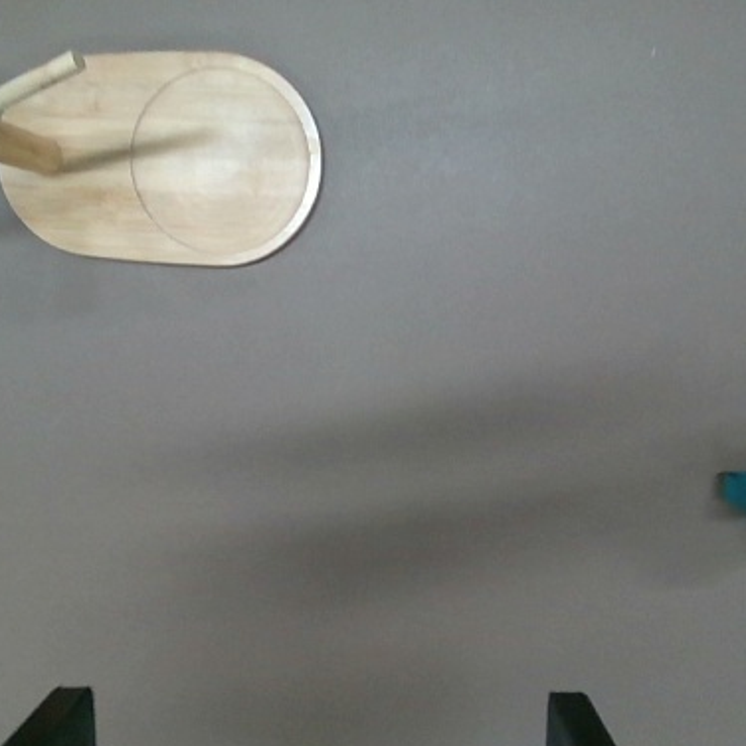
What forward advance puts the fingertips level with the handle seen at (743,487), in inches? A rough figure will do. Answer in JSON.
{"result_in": 14}
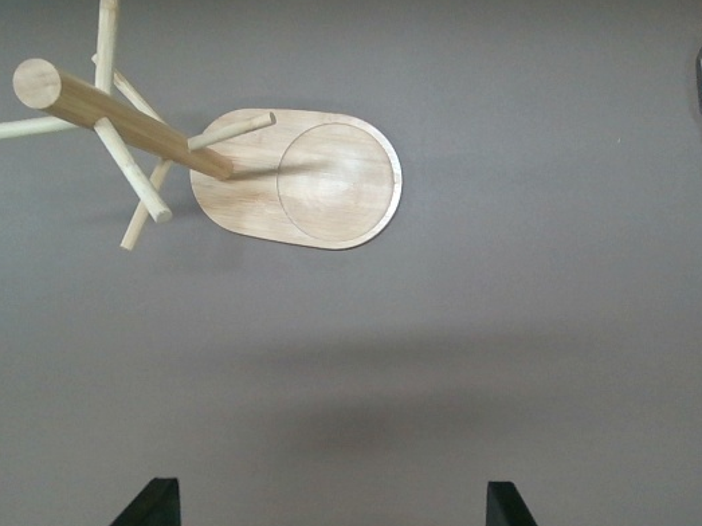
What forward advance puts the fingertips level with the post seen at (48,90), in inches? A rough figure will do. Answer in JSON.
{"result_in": 4}
